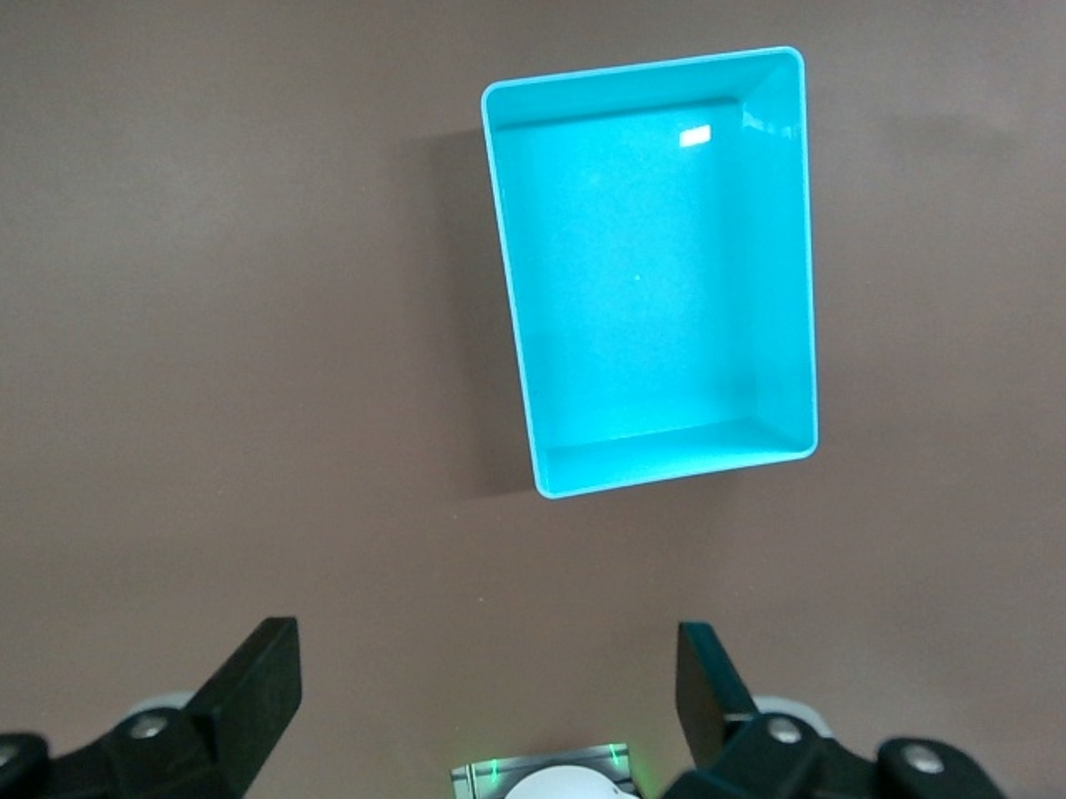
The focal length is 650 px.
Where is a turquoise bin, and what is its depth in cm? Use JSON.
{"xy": [653, 192], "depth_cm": 58.3}
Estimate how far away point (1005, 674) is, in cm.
73.1
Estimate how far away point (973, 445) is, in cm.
66.4
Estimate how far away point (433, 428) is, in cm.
61.4
